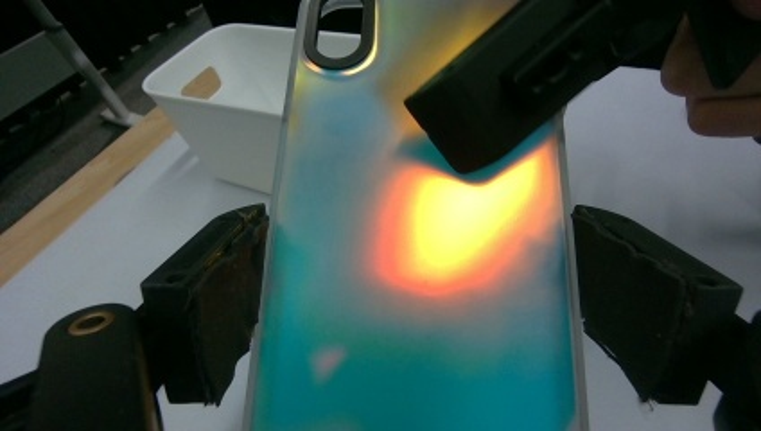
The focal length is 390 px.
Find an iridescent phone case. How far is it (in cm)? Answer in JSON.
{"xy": [420, 333], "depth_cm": 7.7}
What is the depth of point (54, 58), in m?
1.38
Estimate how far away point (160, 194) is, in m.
0.34
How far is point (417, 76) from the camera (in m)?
0.10
